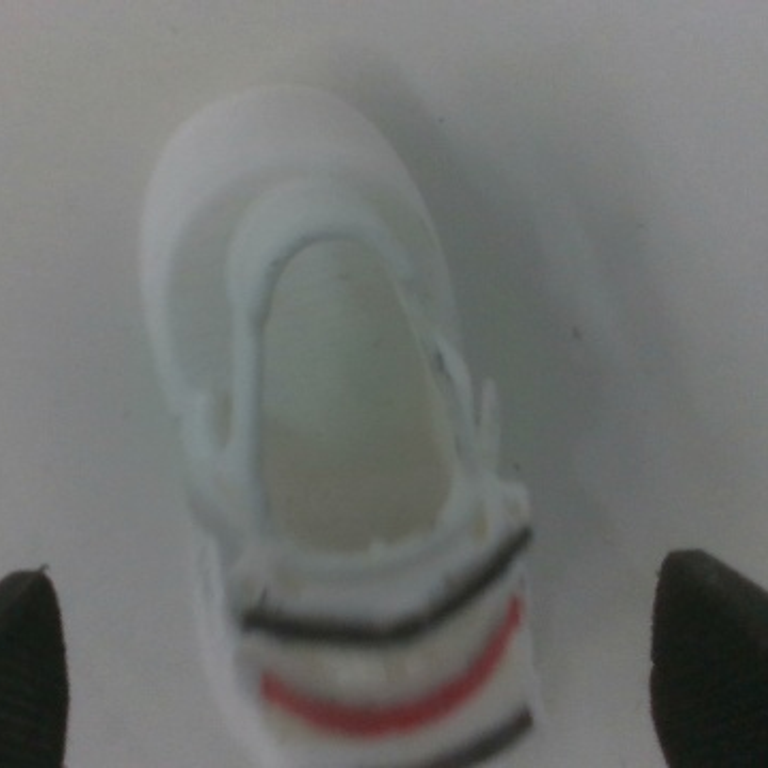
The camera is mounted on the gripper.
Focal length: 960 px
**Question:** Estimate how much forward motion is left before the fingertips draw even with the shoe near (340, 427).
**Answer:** 49 mm.

